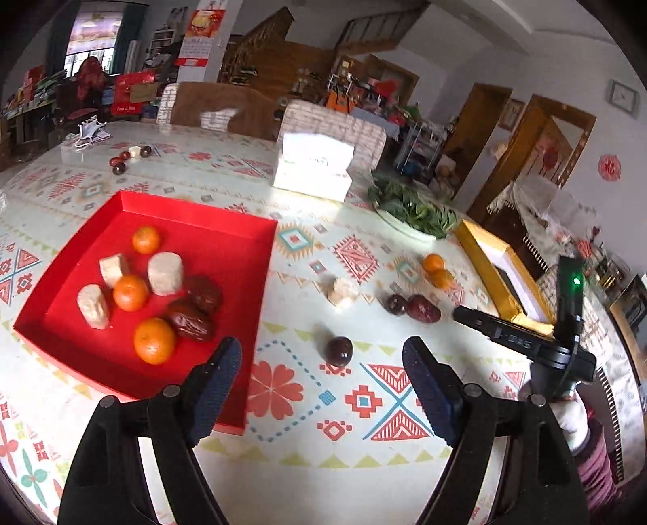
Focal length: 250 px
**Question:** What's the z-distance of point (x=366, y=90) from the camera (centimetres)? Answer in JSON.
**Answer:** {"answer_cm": 241.0}

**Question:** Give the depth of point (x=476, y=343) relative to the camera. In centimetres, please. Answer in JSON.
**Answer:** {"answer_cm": 30.8}

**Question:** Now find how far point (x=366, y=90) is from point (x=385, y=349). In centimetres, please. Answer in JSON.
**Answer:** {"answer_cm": 319.0}

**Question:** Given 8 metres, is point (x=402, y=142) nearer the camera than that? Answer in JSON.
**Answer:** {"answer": true}

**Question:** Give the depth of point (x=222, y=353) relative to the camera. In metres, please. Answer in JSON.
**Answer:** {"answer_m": 0.090}

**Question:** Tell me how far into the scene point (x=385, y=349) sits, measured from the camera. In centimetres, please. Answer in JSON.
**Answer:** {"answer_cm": 25.3}

